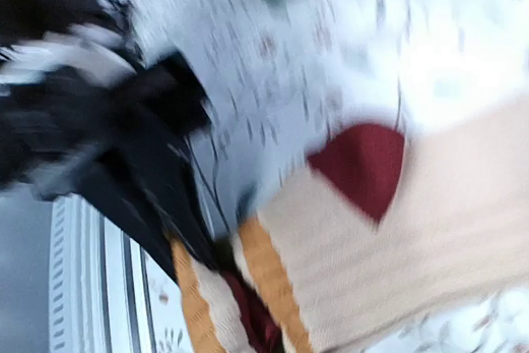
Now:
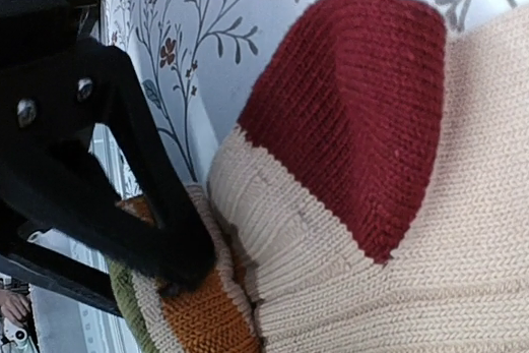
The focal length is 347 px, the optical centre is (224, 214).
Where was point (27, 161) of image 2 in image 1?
[168, 148]
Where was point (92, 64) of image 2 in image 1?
[187, 113]
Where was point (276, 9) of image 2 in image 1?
[292, 115]
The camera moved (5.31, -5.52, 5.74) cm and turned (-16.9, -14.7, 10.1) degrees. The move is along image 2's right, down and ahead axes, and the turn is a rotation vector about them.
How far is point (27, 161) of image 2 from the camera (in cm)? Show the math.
Same point in image 1: (168, 148)
Lens distortion: too large to triangulate
Depth ≈ 7.7 cm
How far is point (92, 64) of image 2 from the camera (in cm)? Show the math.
Same point in image 1: (187, 113)
Lens distortion: too large to triangulate
Depth ≈ 10.0 cm
